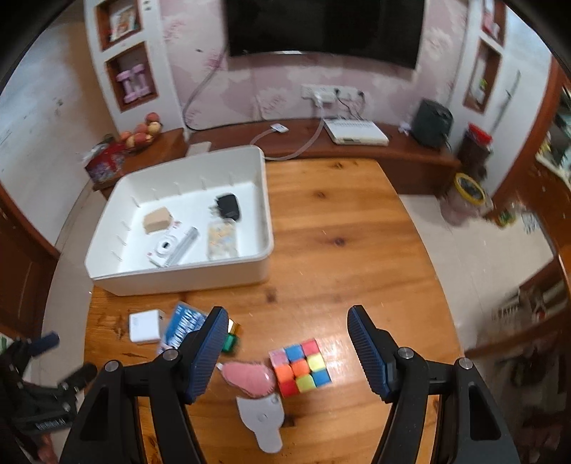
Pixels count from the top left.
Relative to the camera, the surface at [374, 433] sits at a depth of 19.6 centimeters.
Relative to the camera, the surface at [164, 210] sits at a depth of 36.3 centimeters.
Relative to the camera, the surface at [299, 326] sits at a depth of 28.1 centimeters.
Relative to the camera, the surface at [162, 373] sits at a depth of 6.0 centimeters.
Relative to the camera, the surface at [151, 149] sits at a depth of 88.2 centimeters.
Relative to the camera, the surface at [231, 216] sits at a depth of 35.7 centimeters.
